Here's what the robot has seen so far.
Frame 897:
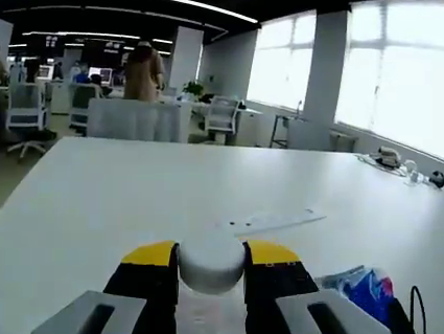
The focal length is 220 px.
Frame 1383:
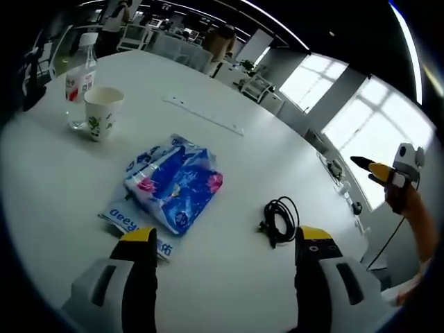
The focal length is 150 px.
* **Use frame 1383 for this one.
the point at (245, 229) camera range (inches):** 10
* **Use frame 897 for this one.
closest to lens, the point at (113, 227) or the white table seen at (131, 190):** point at (113, 227)
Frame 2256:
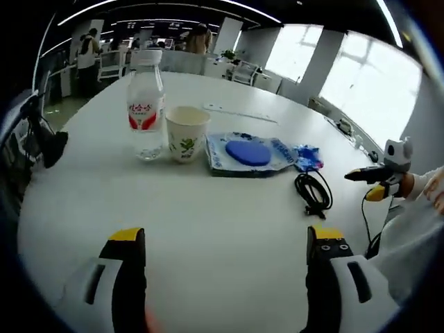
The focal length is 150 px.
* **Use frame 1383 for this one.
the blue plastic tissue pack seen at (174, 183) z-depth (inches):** 7
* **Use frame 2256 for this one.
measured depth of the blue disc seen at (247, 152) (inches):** 12
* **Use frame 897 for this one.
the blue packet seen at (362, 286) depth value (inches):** 10
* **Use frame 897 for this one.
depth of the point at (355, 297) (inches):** 9
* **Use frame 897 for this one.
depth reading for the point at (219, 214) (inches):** 18
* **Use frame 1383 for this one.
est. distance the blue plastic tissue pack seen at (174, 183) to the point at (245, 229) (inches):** 6
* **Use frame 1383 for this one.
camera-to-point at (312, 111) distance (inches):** 104
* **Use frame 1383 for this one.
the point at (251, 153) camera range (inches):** 17
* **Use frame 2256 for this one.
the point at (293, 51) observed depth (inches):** 103
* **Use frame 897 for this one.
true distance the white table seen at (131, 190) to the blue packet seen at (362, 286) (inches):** 20
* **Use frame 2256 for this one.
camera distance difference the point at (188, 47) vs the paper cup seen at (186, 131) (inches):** 67
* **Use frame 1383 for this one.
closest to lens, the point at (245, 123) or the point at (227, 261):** point at (227, 261)
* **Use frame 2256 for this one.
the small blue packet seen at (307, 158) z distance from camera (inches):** 15
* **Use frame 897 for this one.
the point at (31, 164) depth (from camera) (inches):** 72
